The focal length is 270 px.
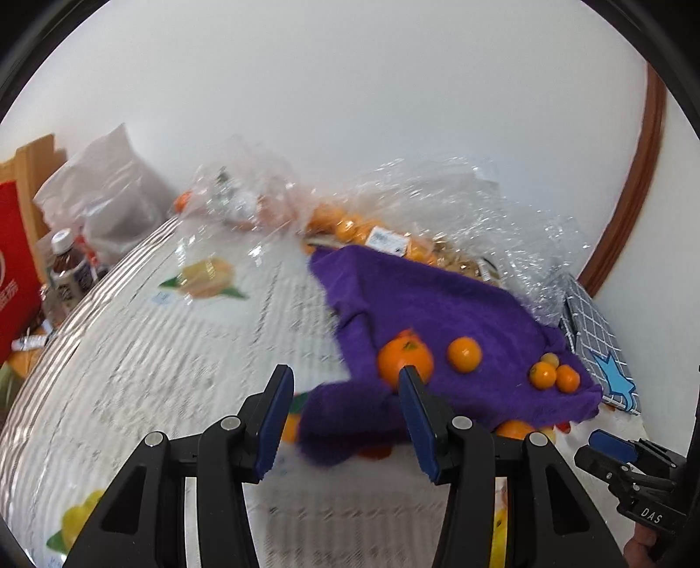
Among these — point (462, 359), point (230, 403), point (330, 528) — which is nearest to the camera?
point (330, 528)

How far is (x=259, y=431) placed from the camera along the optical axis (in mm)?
71

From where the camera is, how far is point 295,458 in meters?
0.133

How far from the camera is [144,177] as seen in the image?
381 mm

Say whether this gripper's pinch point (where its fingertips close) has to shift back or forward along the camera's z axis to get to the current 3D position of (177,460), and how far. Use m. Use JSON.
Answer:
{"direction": "back", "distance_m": 0.072}

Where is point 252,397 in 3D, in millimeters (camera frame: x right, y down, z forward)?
(-34, 34, 88)

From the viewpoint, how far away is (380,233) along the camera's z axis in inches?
15.44

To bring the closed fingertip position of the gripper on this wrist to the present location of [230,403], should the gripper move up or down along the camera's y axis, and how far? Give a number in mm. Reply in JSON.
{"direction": "down", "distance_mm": 28}

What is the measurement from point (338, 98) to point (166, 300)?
15.08 inches

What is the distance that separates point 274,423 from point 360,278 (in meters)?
0.219

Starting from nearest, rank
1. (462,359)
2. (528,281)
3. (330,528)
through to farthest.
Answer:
1. (330,528)
2. (462,359)
3. (528,281)

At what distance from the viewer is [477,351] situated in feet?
0.730

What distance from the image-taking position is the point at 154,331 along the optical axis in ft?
0.555

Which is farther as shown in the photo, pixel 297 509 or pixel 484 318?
pixel 484 318

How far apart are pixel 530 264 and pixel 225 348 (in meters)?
0.451

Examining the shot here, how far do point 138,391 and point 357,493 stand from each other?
0.492 ft

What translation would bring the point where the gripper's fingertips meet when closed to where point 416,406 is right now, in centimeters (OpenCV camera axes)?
(2.4, 0.1, -4.5)

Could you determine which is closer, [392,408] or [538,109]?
[392,408]

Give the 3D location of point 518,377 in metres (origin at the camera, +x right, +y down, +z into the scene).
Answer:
(0.192, 0.083, 0.249)

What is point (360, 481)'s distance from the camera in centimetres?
13.3

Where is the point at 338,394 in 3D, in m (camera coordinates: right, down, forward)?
(-0.004, 0.050, 0.142)

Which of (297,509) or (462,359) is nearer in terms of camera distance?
(297,509)

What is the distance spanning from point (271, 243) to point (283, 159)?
0.198 m

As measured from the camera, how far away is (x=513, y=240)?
382mm

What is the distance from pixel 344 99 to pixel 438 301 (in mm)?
345

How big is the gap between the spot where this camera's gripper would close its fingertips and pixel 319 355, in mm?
80

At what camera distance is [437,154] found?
39.9 cm
